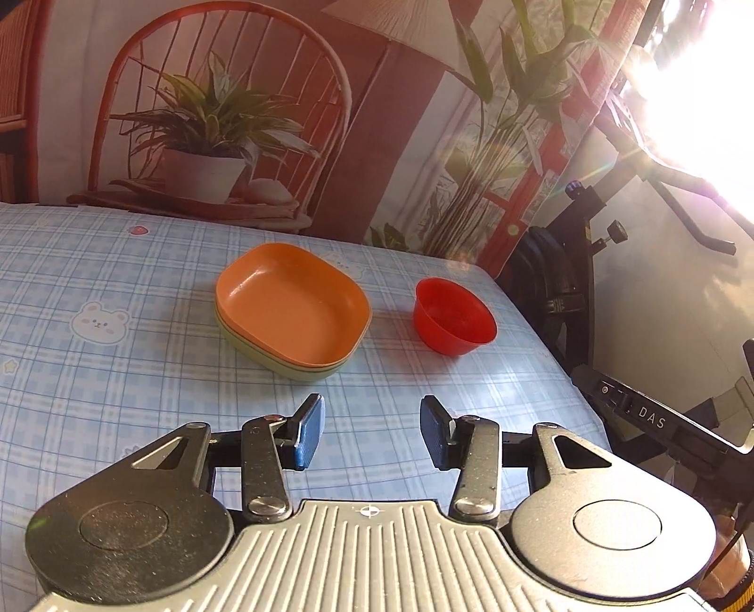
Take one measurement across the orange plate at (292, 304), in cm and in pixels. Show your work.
Real size: about 14.5 cm
Edges: (229, 266), (356, 343)
Apparent size = sqrt((356 - 229)^2 + (343 - 266)^2) = 149 px
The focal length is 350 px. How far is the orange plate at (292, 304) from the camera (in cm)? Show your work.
Depth = focal length * real size / apparent size = 350 * 14.5 / 149 = 34.1 cm
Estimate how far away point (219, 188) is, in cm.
51.1
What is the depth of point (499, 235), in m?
0.76
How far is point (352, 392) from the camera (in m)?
0.34
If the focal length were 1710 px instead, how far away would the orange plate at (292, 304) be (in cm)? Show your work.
Depth = focal length * real size / apparent size = 1710 * 14.5 / 149 = 166.4 cm
